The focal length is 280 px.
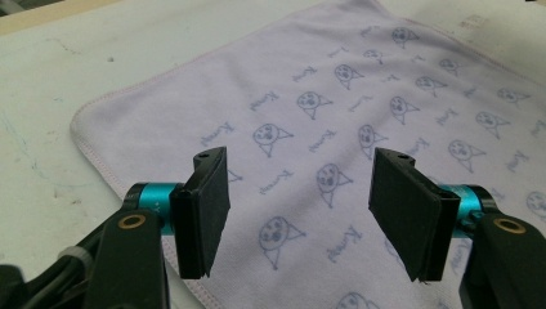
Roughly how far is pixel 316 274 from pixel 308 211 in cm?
3.8

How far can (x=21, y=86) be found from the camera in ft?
0.735

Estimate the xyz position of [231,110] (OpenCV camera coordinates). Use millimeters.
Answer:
(-34, -36, 227)

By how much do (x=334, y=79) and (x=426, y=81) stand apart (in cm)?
9.3

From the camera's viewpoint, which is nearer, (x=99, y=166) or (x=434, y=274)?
(x=434, y=274)

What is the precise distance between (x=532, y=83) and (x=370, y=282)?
0.287 m

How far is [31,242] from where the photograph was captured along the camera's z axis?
155 millimetres

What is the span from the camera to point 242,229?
0.554 feet

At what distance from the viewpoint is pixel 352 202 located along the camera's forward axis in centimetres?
18.6

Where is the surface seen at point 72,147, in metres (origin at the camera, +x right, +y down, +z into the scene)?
(-0.140, -0.005, 0.194)

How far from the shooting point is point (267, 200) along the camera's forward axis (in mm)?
182

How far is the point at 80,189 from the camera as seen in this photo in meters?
0.175

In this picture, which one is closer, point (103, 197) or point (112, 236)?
point (112, 236)

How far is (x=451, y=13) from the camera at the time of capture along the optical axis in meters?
0.365

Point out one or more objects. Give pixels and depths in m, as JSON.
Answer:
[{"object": "towel", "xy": [359, 110], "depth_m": 0.239}]

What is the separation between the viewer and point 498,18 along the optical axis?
14.46 inches

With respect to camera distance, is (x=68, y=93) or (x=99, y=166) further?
(x=68, y=93)

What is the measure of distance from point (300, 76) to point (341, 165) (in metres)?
0.101
